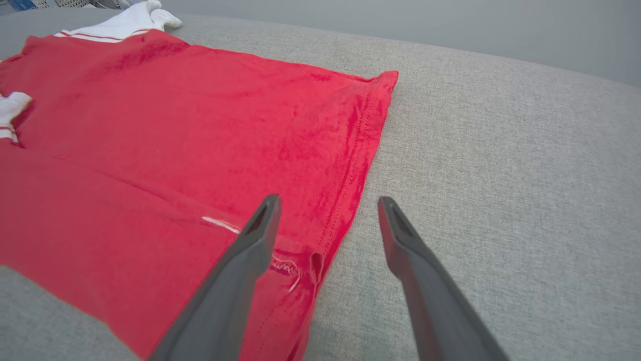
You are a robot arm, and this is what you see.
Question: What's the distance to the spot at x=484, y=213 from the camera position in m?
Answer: around 0.156m

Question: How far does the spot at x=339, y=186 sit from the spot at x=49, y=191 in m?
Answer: around 0.211m

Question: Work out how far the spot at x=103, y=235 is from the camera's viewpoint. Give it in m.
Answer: around 0.157m

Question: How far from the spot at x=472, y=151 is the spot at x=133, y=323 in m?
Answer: around 0.244m

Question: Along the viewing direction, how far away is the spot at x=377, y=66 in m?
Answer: around 0.236m

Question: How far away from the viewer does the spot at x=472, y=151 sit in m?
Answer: around 0.180m

